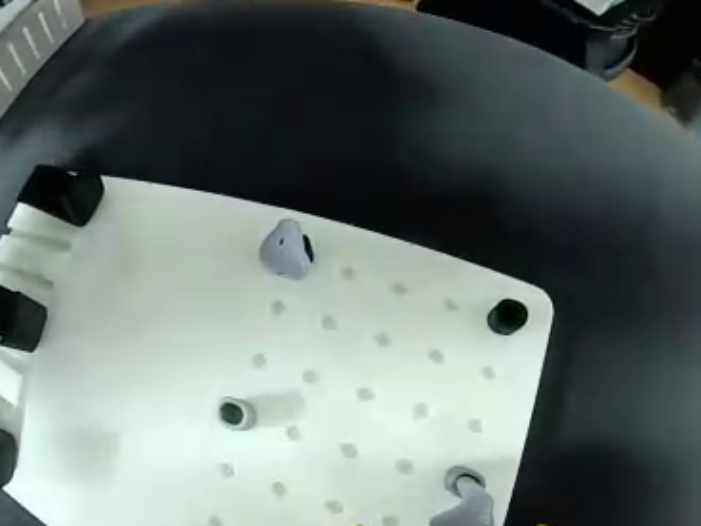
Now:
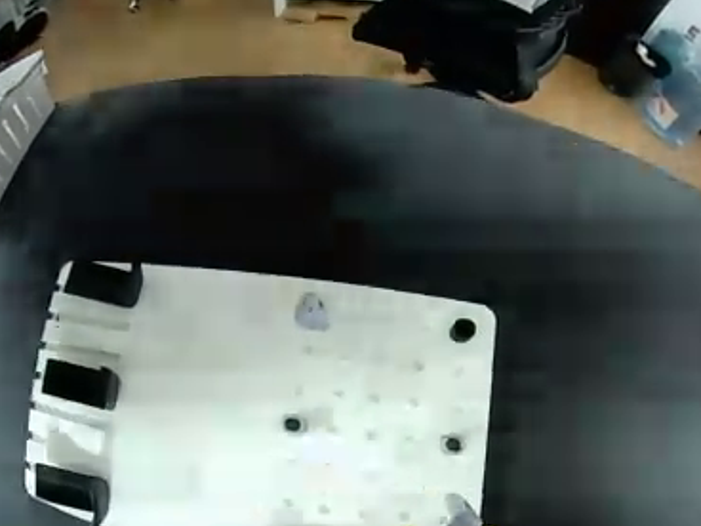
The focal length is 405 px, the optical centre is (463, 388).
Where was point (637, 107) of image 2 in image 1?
[695, 133]
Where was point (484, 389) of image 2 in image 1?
[525, 403]
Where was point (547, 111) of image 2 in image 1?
hidden
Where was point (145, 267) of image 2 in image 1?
[108, 180]
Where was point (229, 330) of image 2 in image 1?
[185, 267]
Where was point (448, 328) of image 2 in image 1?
[487, 310]
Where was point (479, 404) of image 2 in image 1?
[513, 423]
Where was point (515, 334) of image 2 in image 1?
[573, 331]
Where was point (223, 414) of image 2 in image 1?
[155, 381]
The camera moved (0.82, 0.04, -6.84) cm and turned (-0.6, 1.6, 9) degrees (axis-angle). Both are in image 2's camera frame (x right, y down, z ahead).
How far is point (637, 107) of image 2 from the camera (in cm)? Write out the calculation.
Same point in image 1: (695, 133)
Lens distortion: too large to triangulate
Estimated depth ≈ 137.9 cm
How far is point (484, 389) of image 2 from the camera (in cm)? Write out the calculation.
Same point in image 1: (525, 403)
Lens distortion: small
With the camera's turn undone = (525, 403) rotated by (0.6, -1.6, -9) degrees = (515, 390)
Shift in x = 515 - 484 = 31 px
Pixels from centre = 515 - 463 = 52 px
Depth = (focal length · move right - pixels from centre · move ahead) / shift = (405 · 0.82 - 52 · (-6.84)) / 31 = (332.1 - (-355.68)) / 31 = 687.78 / 31 = 22.2 cm
